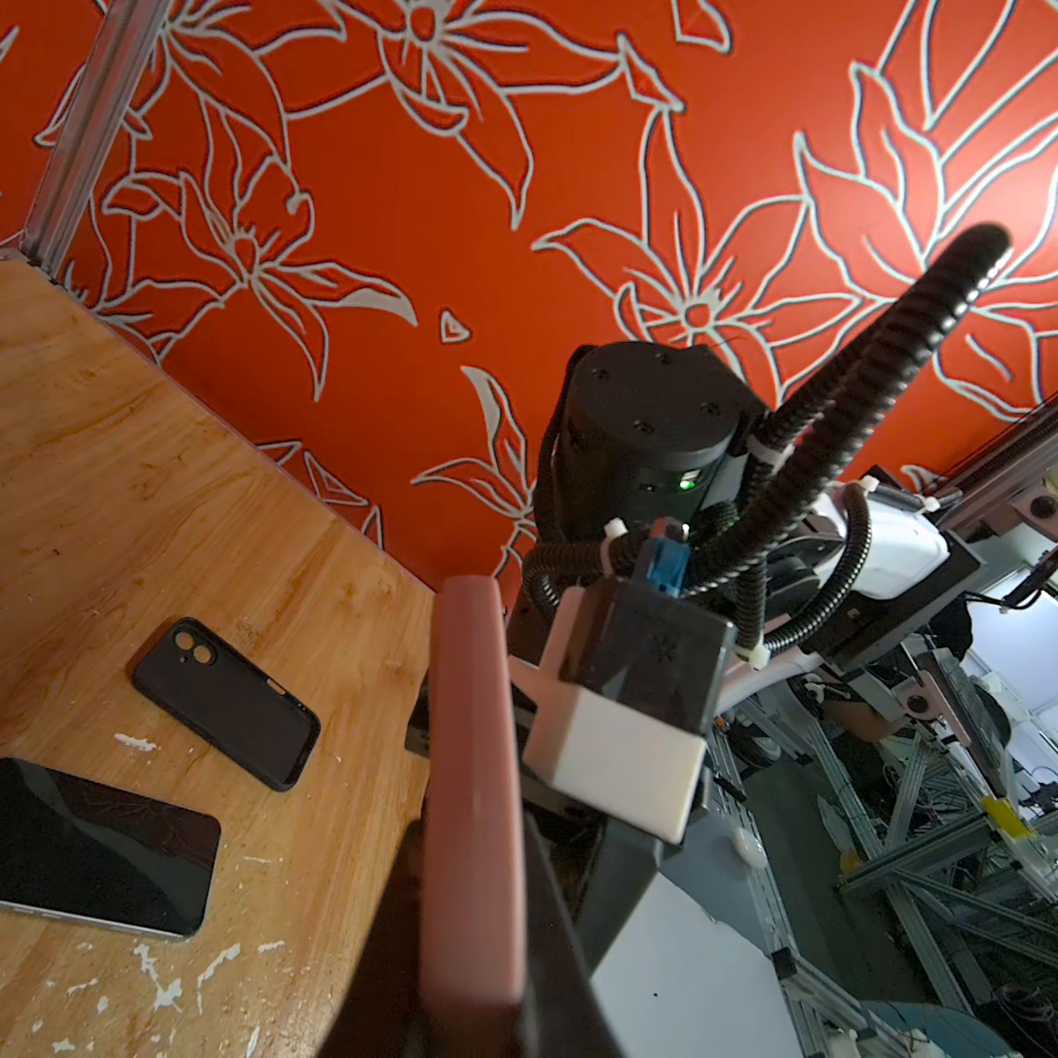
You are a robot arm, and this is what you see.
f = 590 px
Question: How long is the empty black case at its longest point (centimeters)? Roughly is fine. Format: JSON
Answer: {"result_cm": 16}

Question: Would the empty black case go between two walls 10 cm apart? Format: JSON
Answer: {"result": true}

Question: Find the depth of the bare phone. Answer in centimeters. Roughly is fine. Format: JSON
Answer: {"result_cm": 35}

Question: How far away from the viewer does the empty black case sit (centimeters)? Roughly is fine. Format: JSON
Answer: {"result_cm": 49}

